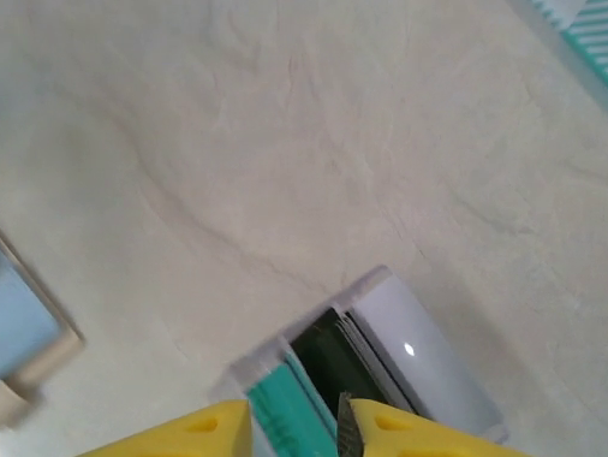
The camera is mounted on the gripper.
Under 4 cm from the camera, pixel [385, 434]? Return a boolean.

false

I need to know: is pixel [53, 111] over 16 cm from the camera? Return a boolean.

true

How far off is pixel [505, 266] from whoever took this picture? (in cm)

Around 32.4 cm.

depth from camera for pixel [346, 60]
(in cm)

39.7 cm or so.

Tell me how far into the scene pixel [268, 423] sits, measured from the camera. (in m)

Estimated at 0.251 m.

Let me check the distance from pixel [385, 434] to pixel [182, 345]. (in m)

About 0.244 m, straight-line.

